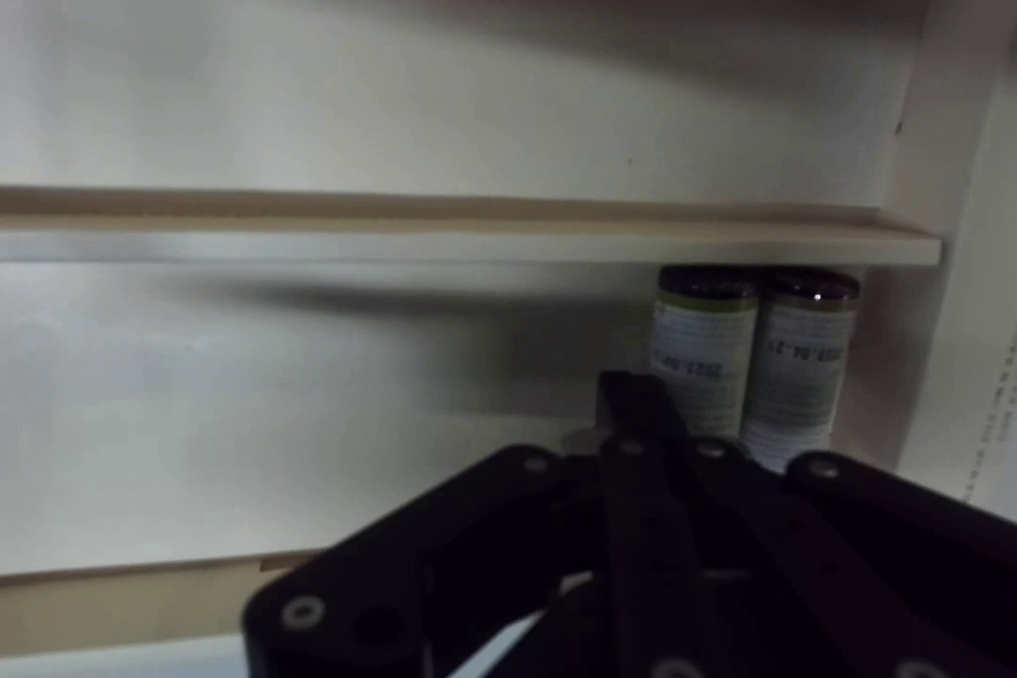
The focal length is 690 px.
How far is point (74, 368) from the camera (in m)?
0.150
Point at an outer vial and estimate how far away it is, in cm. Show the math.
Position in the image: (707, 302)
Edges: (652, 343), (749, 355)
Size in the image = sqrt((749 - 652)^2 + (355 - 343)^2) = 98 px
True size: about 2.2 cm
Depth = focal length * true size / size in the image = 690 * 2.2 / 98 = 15.5 cm
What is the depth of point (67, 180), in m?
0.137
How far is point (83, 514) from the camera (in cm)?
16.1
